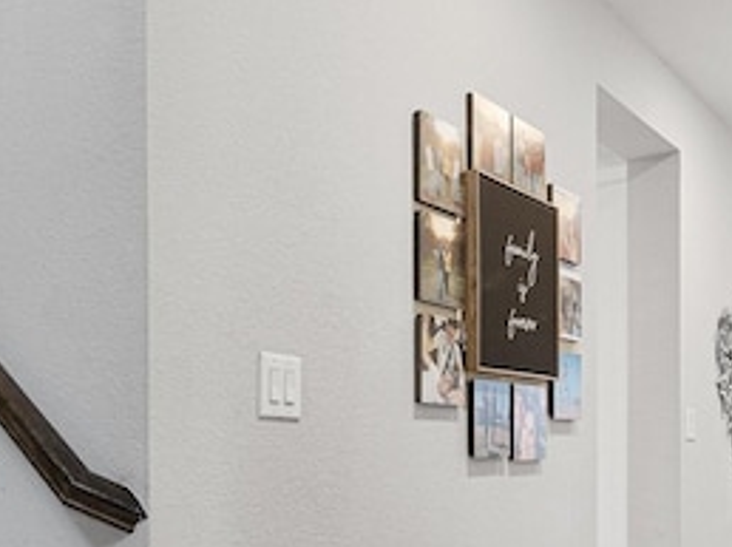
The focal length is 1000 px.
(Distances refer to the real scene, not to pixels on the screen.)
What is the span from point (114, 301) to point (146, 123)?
0.29m

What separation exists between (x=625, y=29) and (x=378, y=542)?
215cm

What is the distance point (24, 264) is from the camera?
1.78m

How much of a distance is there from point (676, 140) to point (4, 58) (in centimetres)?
274

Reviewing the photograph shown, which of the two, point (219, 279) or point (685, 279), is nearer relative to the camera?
point (219, 279)

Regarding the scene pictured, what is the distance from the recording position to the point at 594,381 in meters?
3.22

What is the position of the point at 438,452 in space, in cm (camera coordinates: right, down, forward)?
(16, 42, 230)

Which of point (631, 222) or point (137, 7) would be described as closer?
point (137, 7)

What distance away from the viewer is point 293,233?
191cm

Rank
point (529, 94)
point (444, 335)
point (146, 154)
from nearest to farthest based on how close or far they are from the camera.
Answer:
point (146, 154) < point (444, 335) < point (529, 94)

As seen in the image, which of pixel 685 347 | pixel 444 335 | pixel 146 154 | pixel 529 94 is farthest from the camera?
pixel 685 347

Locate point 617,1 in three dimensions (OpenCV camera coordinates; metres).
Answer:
(0.77, -0.83, 3.38)

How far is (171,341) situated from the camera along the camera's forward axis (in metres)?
1.60

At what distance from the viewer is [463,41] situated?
255 cm

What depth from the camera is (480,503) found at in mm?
2451

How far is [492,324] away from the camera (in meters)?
2.49

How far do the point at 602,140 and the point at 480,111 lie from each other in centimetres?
141

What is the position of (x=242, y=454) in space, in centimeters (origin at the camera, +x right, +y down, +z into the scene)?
(-22, 32, 173)

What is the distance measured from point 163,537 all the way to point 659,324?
2766 millimetres

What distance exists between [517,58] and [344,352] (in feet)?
3.76

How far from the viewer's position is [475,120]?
2.52 metres

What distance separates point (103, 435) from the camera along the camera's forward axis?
1.60 metres

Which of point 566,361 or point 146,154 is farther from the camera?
point 566,361
